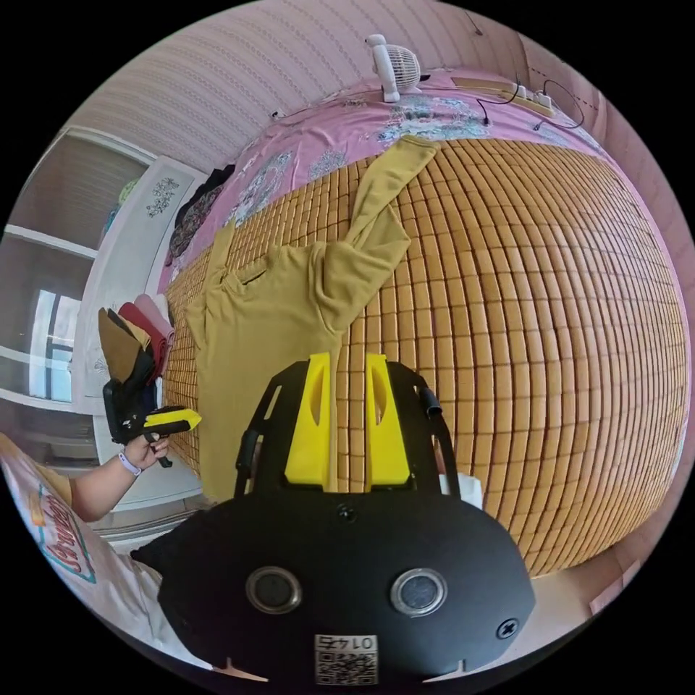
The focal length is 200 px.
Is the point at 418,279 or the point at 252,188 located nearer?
the point at 418,279

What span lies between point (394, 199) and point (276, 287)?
0.843 ft

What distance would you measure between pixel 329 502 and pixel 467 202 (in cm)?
36.2

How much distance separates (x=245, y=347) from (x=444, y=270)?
1.203ft

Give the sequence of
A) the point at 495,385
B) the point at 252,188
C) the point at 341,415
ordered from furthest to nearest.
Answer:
the point at 252,188, the point at 341,415, the point at 495,385

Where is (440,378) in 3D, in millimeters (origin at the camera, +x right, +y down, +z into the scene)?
(105, 27, 218)

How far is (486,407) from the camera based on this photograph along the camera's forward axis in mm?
191

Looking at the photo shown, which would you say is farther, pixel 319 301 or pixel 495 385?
pixel 319 301

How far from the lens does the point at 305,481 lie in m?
0.057

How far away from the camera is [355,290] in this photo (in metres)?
0.267

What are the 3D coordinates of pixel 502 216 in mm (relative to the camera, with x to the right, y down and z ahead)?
(212, -190, 194)

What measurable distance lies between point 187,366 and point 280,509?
2.138 ft

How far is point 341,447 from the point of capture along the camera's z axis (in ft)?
0.854

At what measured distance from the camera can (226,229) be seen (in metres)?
0.512

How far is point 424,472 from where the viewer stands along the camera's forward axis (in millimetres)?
58

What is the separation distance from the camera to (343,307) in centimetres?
27.2

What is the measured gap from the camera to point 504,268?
0.193 metres

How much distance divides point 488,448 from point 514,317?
0.151 meters

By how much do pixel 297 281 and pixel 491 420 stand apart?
0.343m

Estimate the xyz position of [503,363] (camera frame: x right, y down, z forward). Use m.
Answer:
(0.171, 0.009, 0.187)

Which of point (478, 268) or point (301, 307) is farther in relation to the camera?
point (301, 307)

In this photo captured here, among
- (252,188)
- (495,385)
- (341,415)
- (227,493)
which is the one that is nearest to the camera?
(495,385)

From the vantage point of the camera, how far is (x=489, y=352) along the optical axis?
0.642 feet
